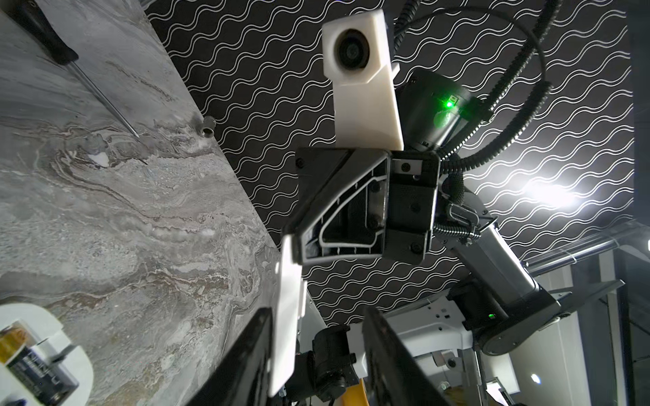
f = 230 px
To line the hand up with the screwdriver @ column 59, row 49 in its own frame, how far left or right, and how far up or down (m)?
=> The in-plane displacement from the gripper axis to the screwdriver @ column 59, row 49 amounts to 0.302 meters to the left and 0.108 meters up.
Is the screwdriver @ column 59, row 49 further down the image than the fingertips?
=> No.
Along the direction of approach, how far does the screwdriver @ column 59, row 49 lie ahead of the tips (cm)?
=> Roughly 24.1 centimeters ahead of the tips.
